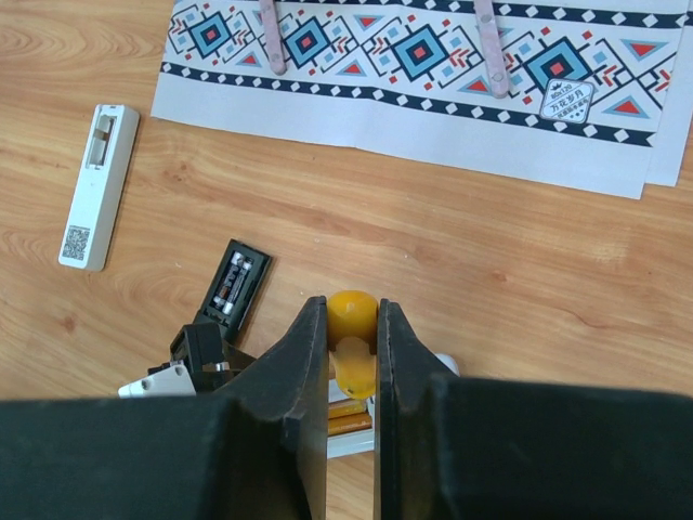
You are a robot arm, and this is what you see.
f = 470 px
**Find the distance between the spot at pixel (517,106) and the camera. Tell me briefly.**
Roughly 31.1 cm.

**Answer this for the image: the spot at pixel (547,57) closer to the camera than the spot at pixel (28,131)? True or false?**
True

**Under 40 cm from the camera, the spot at pixel (450,204)? True or false?**
True

**How far does the spot at pixel (75,125) lie from the point of view of this shot? Tell me briefly.**
Maybe 45.6 cm.

**So how far away from us is the spot at pixel (30,106) in this picture? Answer in a sentence.**
I'd say 48.3 cm.

**Tell me the distance between the camera and the spot at pixel (42,24). Tell me briefly.**
Looks like 49.7 cm.

**How far is the spot at pixel (28,131) from the spot at pixel (75,125)? Tell me briefly.**
6.5 cm

